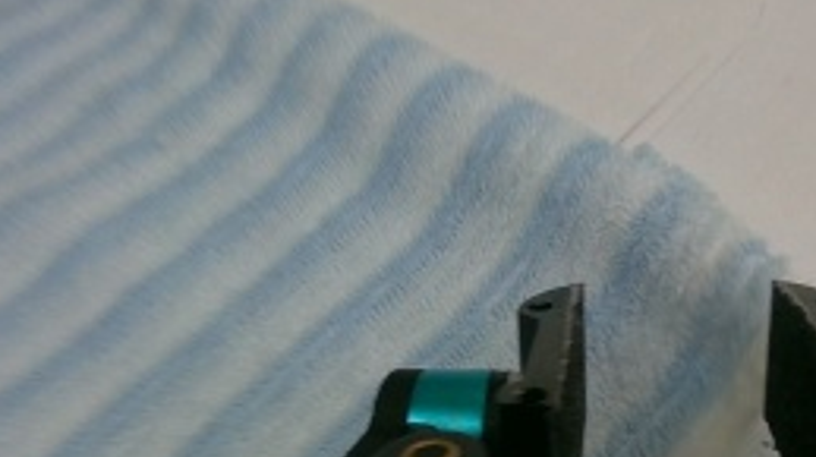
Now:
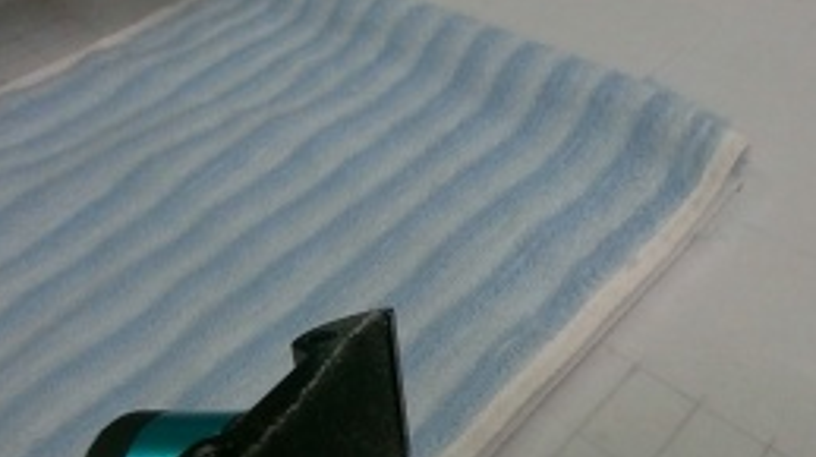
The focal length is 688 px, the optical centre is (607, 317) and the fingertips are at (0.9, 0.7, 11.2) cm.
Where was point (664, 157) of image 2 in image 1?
[668, 332]
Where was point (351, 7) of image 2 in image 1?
out of view
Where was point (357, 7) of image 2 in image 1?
out of view
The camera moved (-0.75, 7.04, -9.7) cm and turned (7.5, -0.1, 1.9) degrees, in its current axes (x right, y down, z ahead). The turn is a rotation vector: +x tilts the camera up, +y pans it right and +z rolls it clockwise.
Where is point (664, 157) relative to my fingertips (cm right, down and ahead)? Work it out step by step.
Match in image 1: (668, 332)
Lens distortion: small
With the camera's turn undone = (668, 332) rotated by (-7.5, 0.1, -1.9) degrees = (672, 421)
Parallax in y = 421 - 157 = 264 px
Pixels from centre = 421 - 317 = 104 px
Depth = (focal length · move down - pixels from centre · move ahead) / parallax = (688 · 7.04 - 104 · (-9.7)) / 264 = (4843.52 - (-1008.8)) / 264 = 5852.32 / 264 = 22.2 cm
Right of the camera = (x - centre x) · depth / focal length = (664 - 607) · 22.2 / 688 = 1.8 cm
Down from the camera = (y - centre y) · depth / focal length = (157 - 317) · 22.2 / 688 = -5.2 cm
From the fingertips = (right, down, depth) - fingertips = (1.8, -5.2, 22.2) - (0.9, 0.7, 11.2) = (0.9, -5.9, 11.0) cm
Between the fingers? no
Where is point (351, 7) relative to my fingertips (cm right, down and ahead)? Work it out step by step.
Match in image 1: out of view, so can't triangulate
Depth ≈ 28.6 cm
Right of the camera = (x - centre x) · depth / focal length = (351 - 607) · 28.6 / 688 = -10.6 cm
Down from the camera = (y - centre y) · depth / focal length = (7 - 317) · 28.6 / 688 = -12.9 cm
From the fingertips = (right, down, depth) - fingertips = (-10.6, -12.9, 28.6) - (0.9, 0.7, 11.2) = (-11.5, -13.6, 17.4) cm
Between the fingers? no
